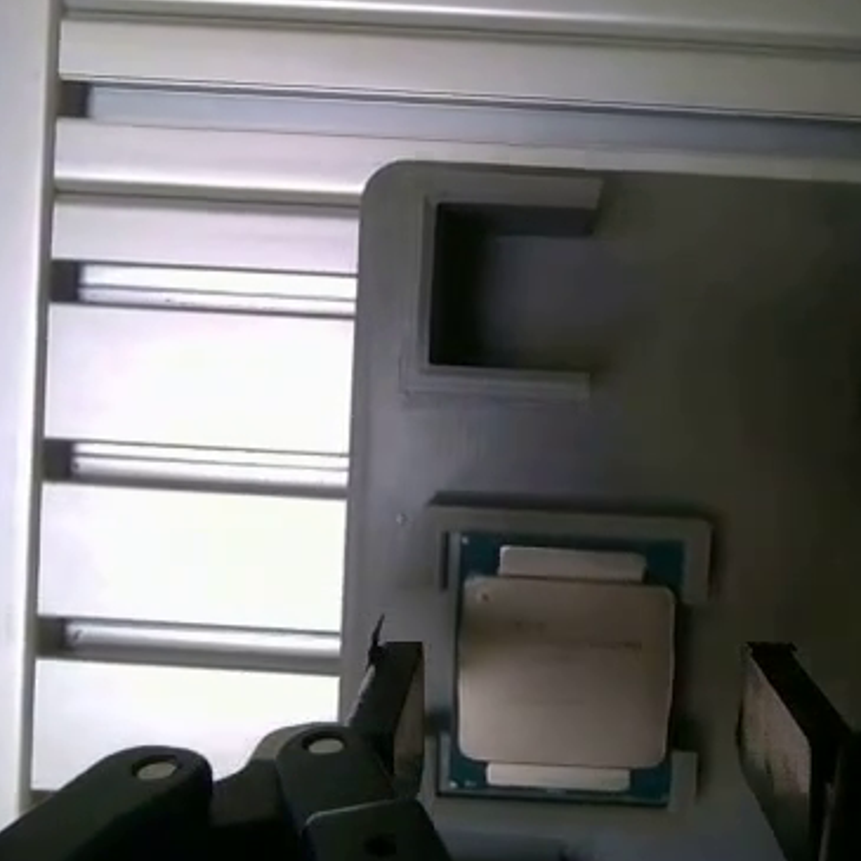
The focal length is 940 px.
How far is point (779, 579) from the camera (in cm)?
19.9
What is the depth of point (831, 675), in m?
0.20
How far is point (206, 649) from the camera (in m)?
0.21
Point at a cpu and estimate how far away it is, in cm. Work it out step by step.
Position in the image: (562, 673)
Edges: (554, 801), (568, 518)
Span in the image = sqrt((568 - 554)^2 + (801 - 518)^2) = 283 px
Actual span: about 5.9 cm
Depth = focal length * actual span / span in the image = 940 * 5.9 / 283 = 19.6 cm
